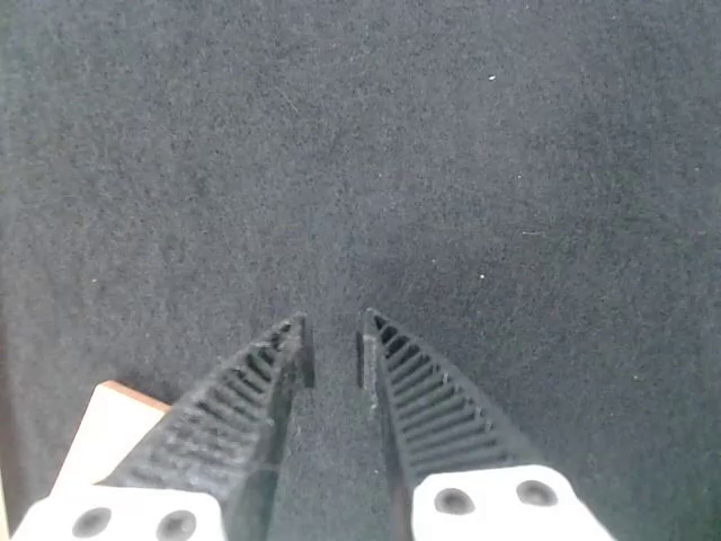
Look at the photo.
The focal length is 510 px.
[request] From this vantage point, how far off is the tan triangle at column 107, row 428 in inches? Reply in plain English.
[reply] Around 5.7 inches.
[request] How far is the spot at pixel column 288, row 462 from me, looking through this camera in inches? Reply in plain English.
[reply] Somewhere near 6.1 inches.
[request] Could you work out the distance between the tan triangle at column 107, row 428 and the spot at pixel column 186, row 212 in inches? Reply in plain English.
[reply] They're about 2.6 inches apart.
[request] As seen in the photo, which lies farther from the camera: the spot at pixel column 685, row 142 or the spot at pixel column 402, row 345? Reply in plain English.
[reply] The spot at pixel column 685, row 142 is more distant.
[request] Give me the range from the camera to the spot at pixel column 326, row 230. (in inches) Reply in plain English.
[reply] Approximately 6.3 inches.
[request] The spot at pixel column 703, row 330 — depth in inches? Reply in plain English.
[reply] Estimated at 6.3 inches.
